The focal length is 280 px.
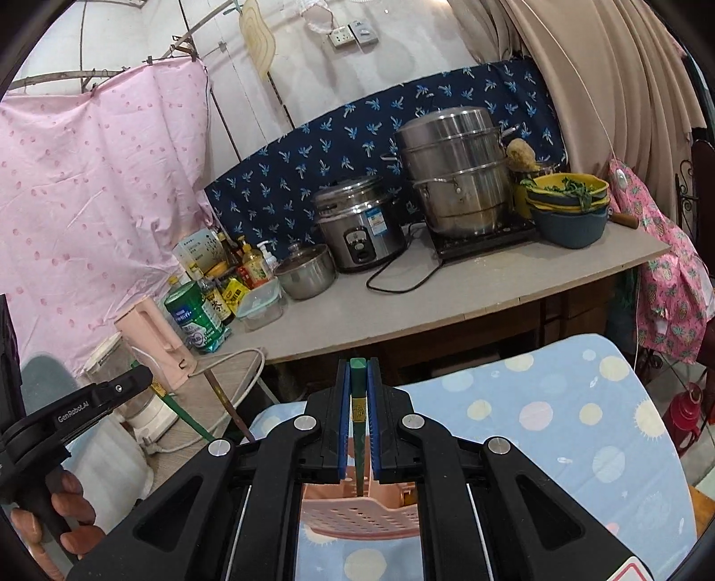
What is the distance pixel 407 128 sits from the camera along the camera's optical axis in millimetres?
576

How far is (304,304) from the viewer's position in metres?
0.802

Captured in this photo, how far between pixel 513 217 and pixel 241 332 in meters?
0.865

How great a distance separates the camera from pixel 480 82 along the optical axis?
0.690 m

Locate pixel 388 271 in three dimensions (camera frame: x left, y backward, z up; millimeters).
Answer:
(-81, -777, 80)

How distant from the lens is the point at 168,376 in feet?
1.856

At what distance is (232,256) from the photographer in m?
0.991

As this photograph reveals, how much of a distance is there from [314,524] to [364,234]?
0.690m

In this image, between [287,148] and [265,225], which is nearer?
[287,148]

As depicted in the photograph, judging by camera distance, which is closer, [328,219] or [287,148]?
[328,219]

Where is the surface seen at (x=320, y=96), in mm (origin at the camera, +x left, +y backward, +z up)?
(156, -883, 815)

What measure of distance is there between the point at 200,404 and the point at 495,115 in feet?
4.083

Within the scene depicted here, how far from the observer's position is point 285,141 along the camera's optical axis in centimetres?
89.1

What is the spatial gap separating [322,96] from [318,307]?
0.846m

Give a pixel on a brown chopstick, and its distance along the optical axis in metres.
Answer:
[225, 402], 0.244 metres

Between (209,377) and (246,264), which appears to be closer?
(209,377)

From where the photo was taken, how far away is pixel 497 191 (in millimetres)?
584

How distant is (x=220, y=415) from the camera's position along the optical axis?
444 millimetres
